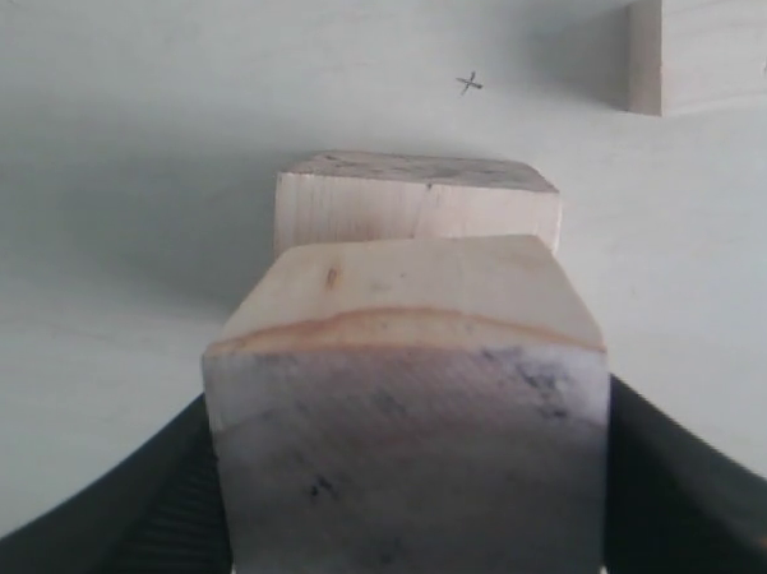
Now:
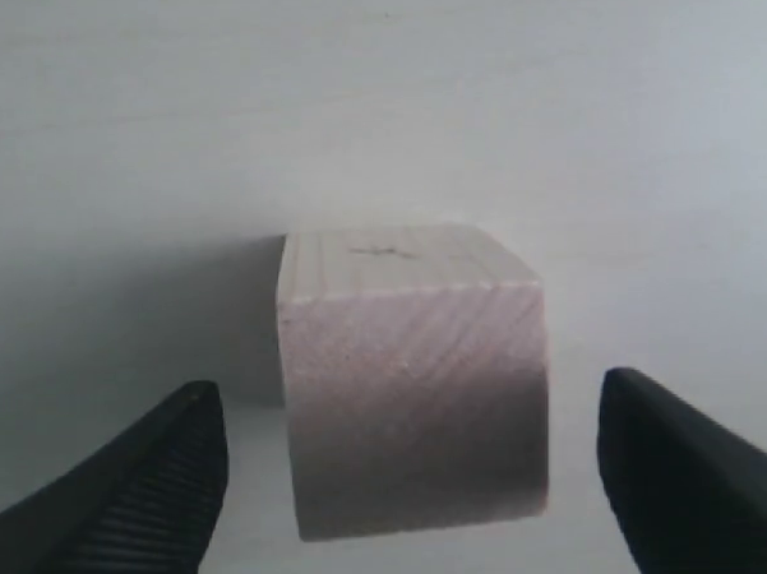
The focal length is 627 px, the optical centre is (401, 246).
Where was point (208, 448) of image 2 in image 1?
on the gripper
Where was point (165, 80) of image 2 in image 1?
out of view
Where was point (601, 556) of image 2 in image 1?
on the gripper
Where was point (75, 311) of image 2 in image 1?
out of view
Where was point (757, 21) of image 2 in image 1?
out of view
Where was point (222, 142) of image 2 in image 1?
out of view
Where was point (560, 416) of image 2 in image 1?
on the gripper
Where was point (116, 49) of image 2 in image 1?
out of view
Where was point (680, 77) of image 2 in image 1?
out of view
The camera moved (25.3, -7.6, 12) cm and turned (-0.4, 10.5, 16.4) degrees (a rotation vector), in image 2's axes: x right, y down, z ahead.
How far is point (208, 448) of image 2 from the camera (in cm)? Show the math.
Match in image 1: it moves with the camera, so can't triangulate
Estimated depth ~ 11.3 cm
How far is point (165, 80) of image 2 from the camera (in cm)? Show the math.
Match in image 1: out of view, so can't triangulate
Estimated depth ~ 14.6 cm
